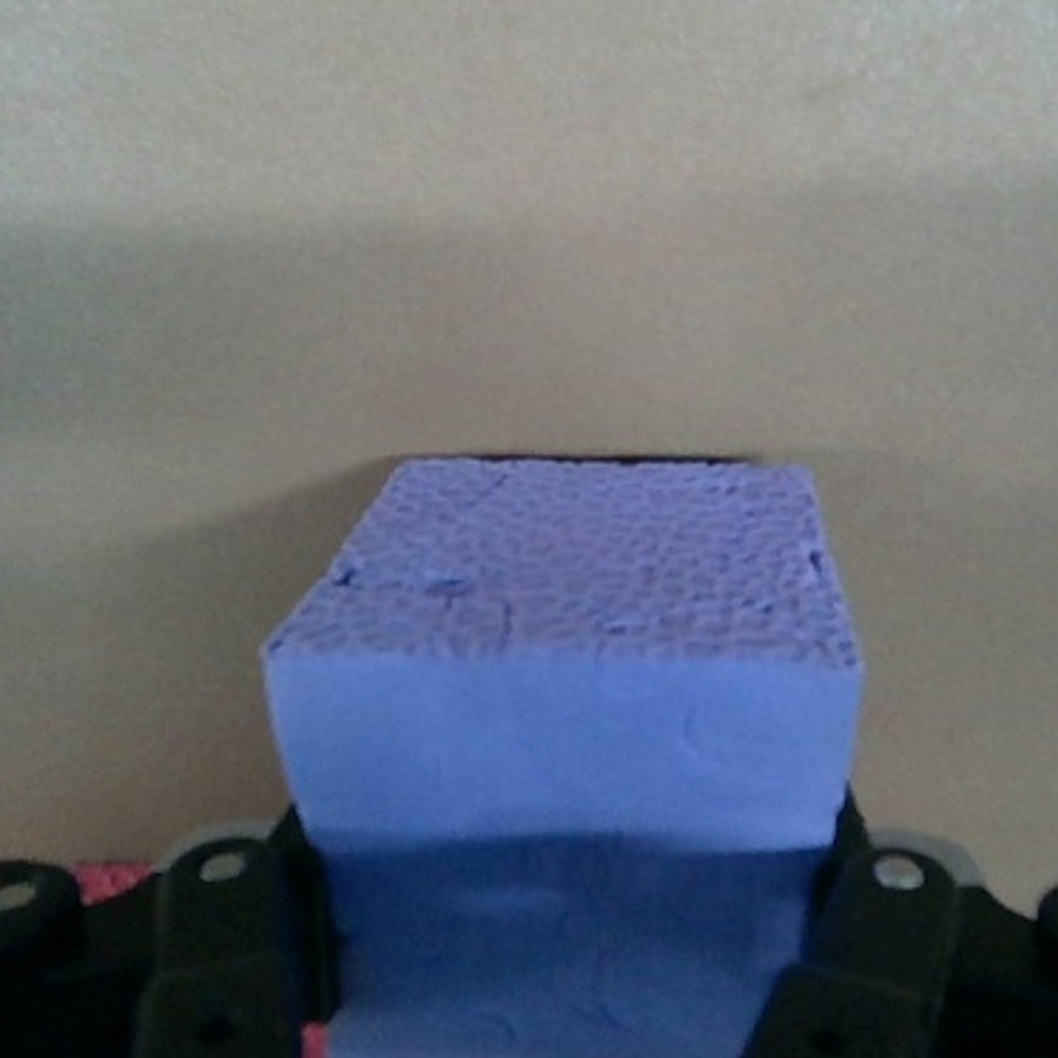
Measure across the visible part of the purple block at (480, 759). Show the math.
Physical size ≈ 5.9 cm
Endpoints: (282, 759), (848, 759)
Size in the image = 848 - 282 = 566 px
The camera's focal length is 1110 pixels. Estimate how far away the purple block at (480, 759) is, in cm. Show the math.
Distance from the camera = focal length · physical size / size in the image = 1110 · 5.9 / 566 = 11.6 cm
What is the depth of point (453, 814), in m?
0.117
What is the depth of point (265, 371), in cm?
16.9
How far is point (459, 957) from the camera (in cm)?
12.2
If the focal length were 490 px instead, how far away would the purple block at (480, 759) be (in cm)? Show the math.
Distance from the camera = focal length · physical size / size in the image = 490 · 5.9 / 566 = 5.1 cm
